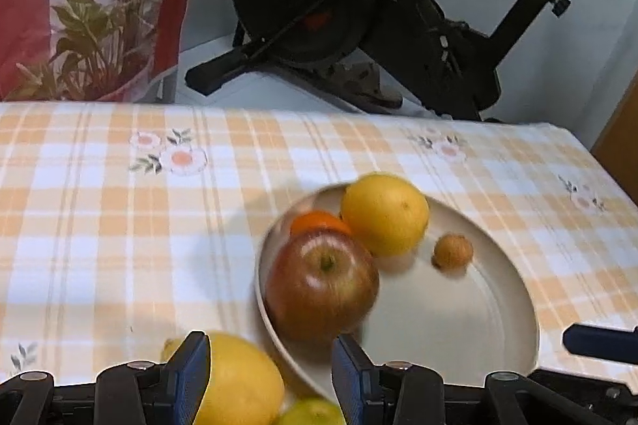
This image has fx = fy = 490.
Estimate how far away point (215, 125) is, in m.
0.432
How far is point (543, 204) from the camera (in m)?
0.443
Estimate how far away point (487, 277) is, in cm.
34.2
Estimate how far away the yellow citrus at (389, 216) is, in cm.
33.2
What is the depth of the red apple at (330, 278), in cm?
26.8
